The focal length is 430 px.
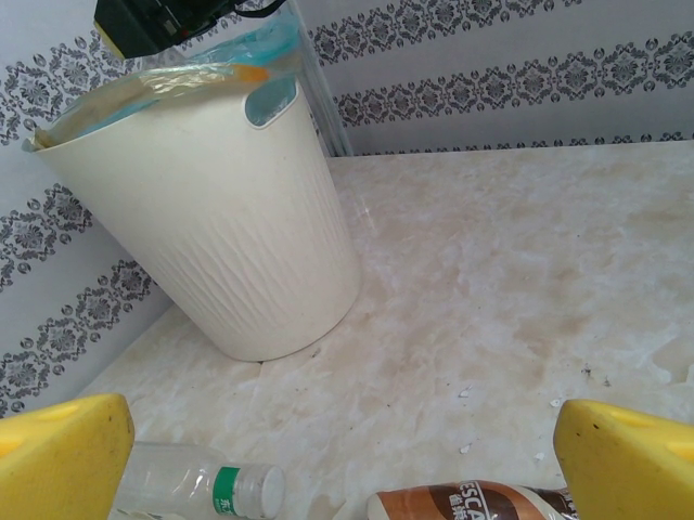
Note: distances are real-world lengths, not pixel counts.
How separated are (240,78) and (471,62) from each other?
499 millimetres

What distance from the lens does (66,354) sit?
58.0 centimetres

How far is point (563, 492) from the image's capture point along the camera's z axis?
0.264 meters

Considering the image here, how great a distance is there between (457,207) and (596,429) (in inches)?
21.45

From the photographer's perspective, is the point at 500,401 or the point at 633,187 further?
the point at 633,187

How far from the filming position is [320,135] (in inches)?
36.41

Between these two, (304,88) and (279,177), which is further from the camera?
(304,88)

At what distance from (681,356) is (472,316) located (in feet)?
0.564

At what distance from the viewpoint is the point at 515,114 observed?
0.705 m

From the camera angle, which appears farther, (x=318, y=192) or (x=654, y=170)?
(x=654, y=170)

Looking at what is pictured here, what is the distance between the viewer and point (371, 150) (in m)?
0.927

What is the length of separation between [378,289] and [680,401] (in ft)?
0.999

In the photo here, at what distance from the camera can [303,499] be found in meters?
0.355

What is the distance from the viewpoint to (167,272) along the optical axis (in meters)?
0.414

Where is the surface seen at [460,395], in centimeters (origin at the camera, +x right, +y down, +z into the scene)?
(10.7, 11.7, 37.7)

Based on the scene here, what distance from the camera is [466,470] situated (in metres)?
0.325

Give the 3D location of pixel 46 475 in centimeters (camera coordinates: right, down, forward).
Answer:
(-4.8, 3.5, 6.9)

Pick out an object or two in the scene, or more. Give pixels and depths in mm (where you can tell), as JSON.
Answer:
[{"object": "green band", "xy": [226, 491]}, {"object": "beige marbled table", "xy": [521, 272], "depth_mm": 463}, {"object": "brown-labelled bottle", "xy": [466, 504], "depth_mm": 255}]
